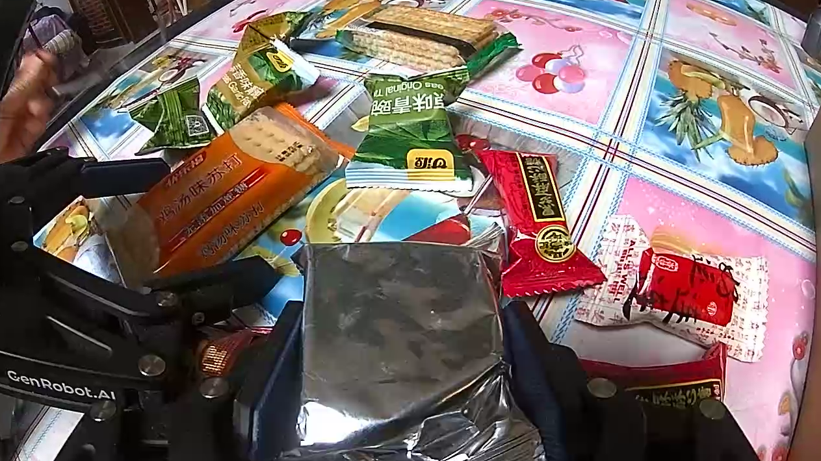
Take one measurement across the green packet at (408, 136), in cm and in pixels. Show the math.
Physical size ~ 4.7 cm
Opposite edges: (408, 77), (408, 188)
Apparent size = 188 - 77 = 111 px
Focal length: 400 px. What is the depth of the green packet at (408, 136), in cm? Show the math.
Depth = focal length * physical size / apparent size = 400 * 4.7 / 111 = 16.9 cm
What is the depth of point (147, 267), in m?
0.136
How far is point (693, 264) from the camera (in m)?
0.123
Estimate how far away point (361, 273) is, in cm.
11.5
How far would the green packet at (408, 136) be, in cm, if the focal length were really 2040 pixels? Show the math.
Depth = focal length * physical size / apparent size = 2040 * 4.7 / 111 = 86.4 cm
